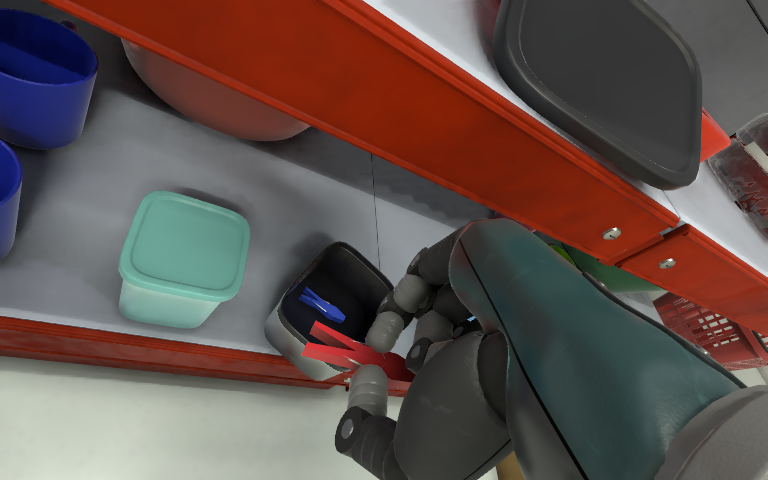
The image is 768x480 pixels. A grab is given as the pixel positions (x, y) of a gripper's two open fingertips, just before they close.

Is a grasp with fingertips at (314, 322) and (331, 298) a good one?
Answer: Yes

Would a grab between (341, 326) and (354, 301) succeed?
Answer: No

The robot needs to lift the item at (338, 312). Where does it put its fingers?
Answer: [[314, 321], [325, 297]]

